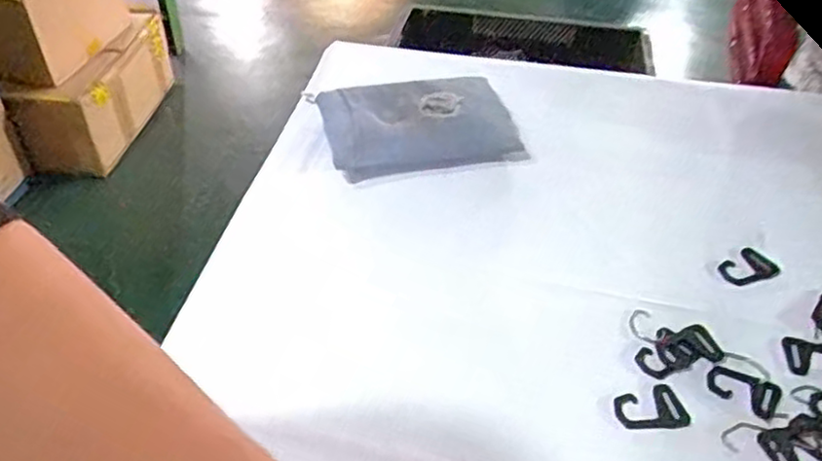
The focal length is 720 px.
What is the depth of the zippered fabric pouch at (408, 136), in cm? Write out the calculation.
Edge pixels: (327, 138), (510, 113)
True size ≈ 16.4 cm
Size in the image = √((510 − 327)² + (138 − 113)²) = 185 px
Distance = focal length × true size ÷ size in the image = 720 × 16.4 ÷ 185 = 63.8 cm
